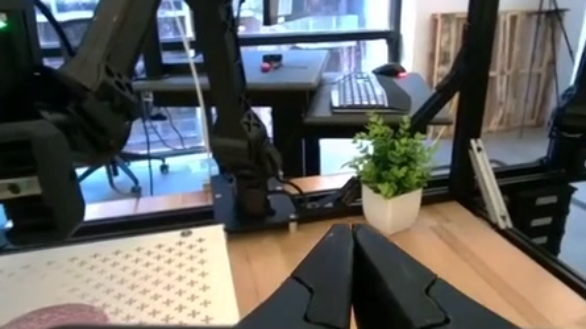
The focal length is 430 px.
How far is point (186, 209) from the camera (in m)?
0.711
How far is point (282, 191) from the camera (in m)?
0.710
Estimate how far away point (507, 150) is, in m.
3.394
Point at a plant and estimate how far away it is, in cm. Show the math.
Location: (393, 163)
Opposite edges: (361, 132), (425, 181)
Span in pixels = sqrt((425 - 361)**2 + (181 - 132)**2) = 81 px
True span ~ 11.9 cm
Distance from the camera = focal length * true span / span in pixels = 430 * 11.9 / 81 = 63.2 cm
